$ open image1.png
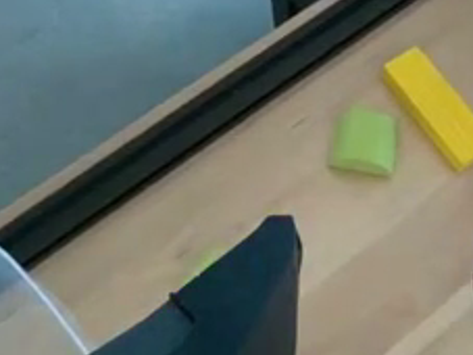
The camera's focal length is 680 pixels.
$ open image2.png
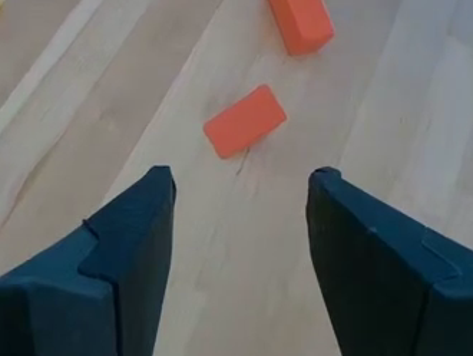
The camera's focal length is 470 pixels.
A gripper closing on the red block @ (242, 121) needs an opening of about 3.1 cm.
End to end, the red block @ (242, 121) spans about 5.8 cm.
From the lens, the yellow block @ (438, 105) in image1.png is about 37.5 cm away.
